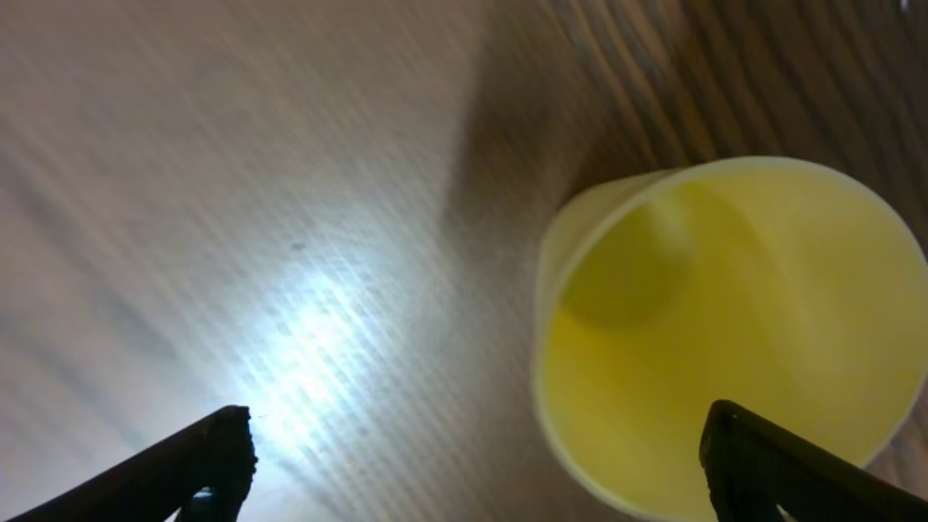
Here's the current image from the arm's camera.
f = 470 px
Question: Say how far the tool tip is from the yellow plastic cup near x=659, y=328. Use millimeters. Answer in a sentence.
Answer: Measured from the fingertips, the yellow plastic cup near x=659, y=328 is 108 mm away.

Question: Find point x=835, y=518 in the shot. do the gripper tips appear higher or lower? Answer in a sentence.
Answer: In the shot, the gripper tips appear higher than point x=835, y=518.

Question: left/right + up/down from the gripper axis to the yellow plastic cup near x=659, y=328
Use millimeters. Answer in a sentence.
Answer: The sideways and vertical offset from the gripper's axis to the yellow plastic cup near x=659, y=328 is 72 mm to the right and 27 mm down.

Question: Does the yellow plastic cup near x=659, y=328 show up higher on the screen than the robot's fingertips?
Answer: Yes.

